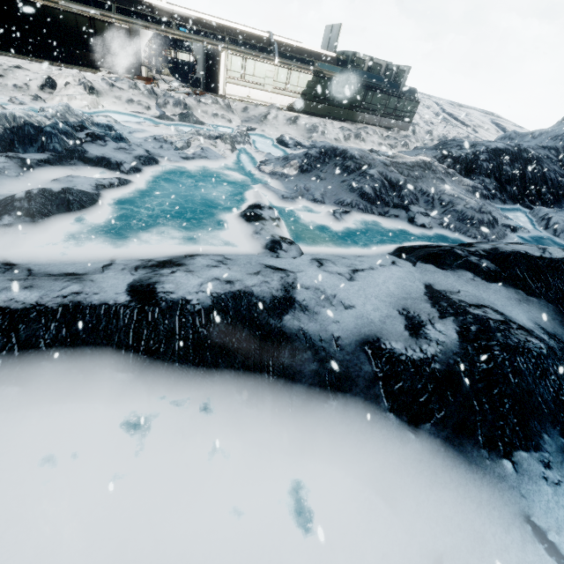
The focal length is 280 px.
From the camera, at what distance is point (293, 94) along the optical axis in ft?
75.8

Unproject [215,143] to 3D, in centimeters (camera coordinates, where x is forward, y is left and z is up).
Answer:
(1288, 304, 634)

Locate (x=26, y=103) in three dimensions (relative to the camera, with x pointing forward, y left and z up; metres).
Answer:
(12.69, 11.48, 8.03)

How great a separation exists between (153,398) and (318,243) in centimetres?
577

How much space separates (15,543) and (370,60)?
32992 mm

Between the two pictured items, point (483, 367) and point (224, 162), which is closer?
point (483, 367)

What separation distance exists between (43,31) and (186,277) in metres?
23.3

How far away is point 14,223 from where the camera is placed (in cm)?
556

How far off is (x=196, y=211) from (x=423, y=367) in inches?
274

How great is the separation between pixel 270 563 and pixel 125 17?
26954 mm

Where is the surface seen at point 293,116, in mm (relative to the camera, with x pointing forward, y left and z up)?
(20516, -801, 12021)

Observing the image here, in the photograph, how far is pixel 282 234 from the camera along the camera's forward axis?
24.8 ft

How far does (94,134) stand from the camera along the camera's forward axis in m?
9.41

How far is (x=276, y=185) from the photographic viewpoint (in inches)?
424

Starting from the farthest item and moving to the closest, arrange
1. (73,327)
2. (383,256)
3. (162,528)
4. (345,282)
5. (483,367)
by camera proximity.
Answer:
(383,256)
(345,282)
(483,367)
(73,327)
(162,528)

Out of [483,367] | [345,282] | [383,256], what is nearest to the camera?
[483,367]

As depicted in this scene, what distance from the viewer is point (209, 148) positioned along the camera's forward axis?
1250cm

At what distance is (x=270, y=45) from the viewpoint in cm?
2248

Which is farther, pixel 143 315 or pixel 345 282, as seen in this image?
pixel 345 282

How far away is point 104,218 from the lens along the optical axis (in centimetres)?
680

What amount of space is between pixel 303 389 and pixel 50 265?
4672 mm

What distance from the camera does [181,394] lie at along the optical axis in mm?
3641

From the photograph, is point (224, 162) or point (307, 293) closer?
point (307, 293)
